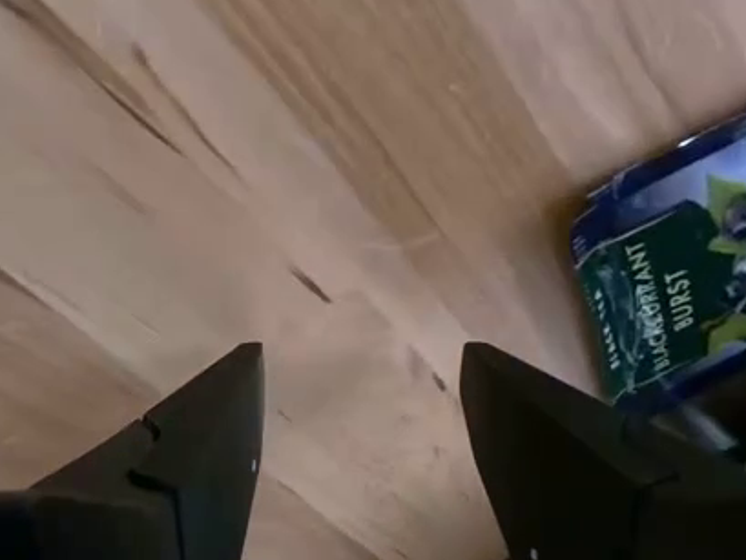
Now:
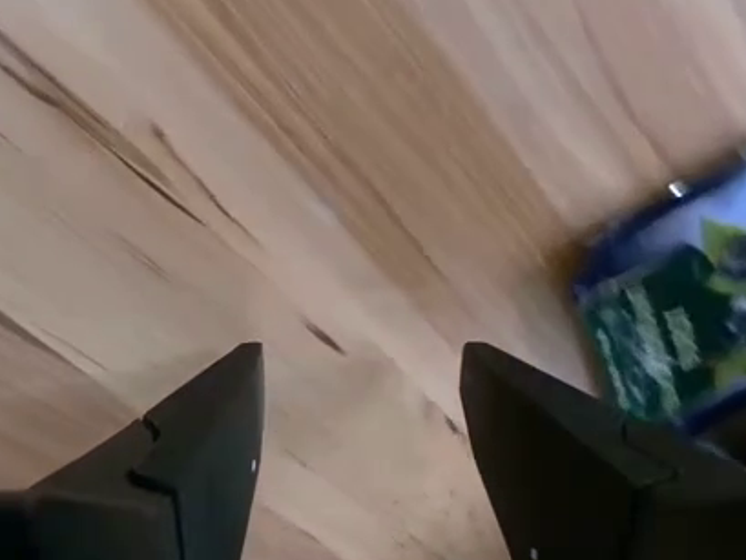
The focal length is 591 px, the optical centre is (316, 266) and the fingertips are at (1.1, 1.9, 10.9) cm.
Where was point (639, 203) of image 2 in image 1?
[645, 156]
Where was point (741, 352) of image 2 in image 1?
[737, 317]
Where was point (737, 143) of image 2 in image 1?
out of view
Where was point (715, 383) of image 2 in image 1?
[709, 348]
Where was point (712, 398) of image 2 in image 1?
[704, 363]
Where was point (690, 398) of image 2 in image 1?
[682, 362]
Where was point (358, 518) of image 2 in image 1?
[340, 476]
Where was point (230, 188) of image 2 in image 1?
[217, 121]
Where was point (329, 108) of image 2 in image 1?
[324, 36]
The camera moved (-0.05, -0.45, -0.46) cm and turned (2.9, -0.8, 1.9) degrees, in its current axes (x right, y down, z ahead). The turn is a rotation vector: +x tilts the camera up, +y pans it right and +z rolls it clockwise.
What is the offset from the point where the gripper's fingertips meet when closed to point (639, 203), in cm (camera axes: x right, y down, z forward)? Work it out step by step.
In image 1: (645, 156)
Lens distortion: small
Without the rotation = (645, 156) rotated by (-2.9, 0.8, -1.9) degrees = (650, 175)
Disparity in y = 175 − 203 = -28 px
Pixels from centre = 175 − 266 = -91 px
Depth = (focal length × move down − pixels from centre × move ahead) ÷ disparity = (591 × (-0.45) − (-91) × (-0.46)) ÷ (-28) = (-265.95 − 41.86) ÷ (-28) = -307.81 ÷ (-28) = 11.0 cm
Right of the camera = (x − centre x) × depth ÷ focal length = (639 − 316) × 11.0 ÷ 591 = 6.0 cm
Down from the camera = (y − centre y) × depth ÷ focal length = (203 − 266) × 11.0 ÷ 591 = -1.2 cm
From the fingertips = (right, down, depth) − fingertips = (6.0, -1.2, 11.0) − (1.1, 1.9, 10.9) = (4.9, -3.1, 0.1) cm
Would the fingertips close on that exact spot? no
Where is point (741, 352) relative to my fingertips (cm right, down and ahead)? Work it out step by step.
In image 1: (737, 317)
Lens distortion: small
Without the rotation = (737, 317) rotated by (-2.9, 0.8, -1.9) degrees = (754, 334)
Disparity in y = 334 − 352 = -18 px
Pixels from centre = 334 − 266 = 68 px
Depth = (focal length × move down − pixels from centre × move ahead) ÷ disparity = (591 × (-0.45) − 68 × (-0.46)) ÷ (-18) = (-265.95 − (-31.28)) ÷ (-18) = -234.67 ÷ (-18) = 13.0 cm
Right of the camera = (x − centre x) × depth ÷ focal length = (741 − 316) × 13.0 ÷ 591 = 9.3 cm
Down from the camera = (y − centre y) × depth ÷ focal length = (352 − 266) × 13.0 ÷ 591 = 1.9 cm
From the fingertips = (right, down, depth) − fingertips = (9.3, 1.9, 13.0) − (1.1, 1.9, 10.9) = (8.2, 0.0, 2.1) cm
Would the fingertips close on that exact spot? no
